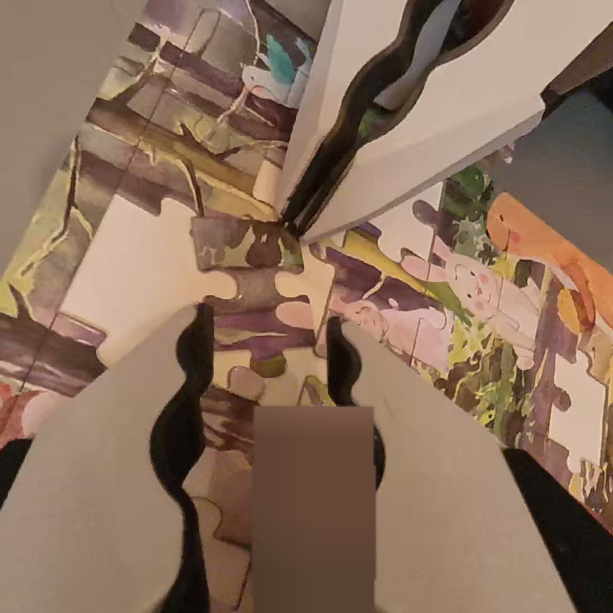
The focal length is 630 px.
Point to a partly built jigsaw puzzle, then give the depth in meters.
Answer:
(489, 307), 0.217 meters

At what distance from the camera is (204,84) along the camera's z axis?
0.179m

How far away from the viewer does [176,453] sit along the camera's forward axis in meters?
0.091

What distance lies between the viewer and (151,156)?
16.3 centimetres

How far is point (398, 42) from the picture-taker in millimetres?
158

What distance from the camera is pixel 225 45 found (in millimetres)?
188
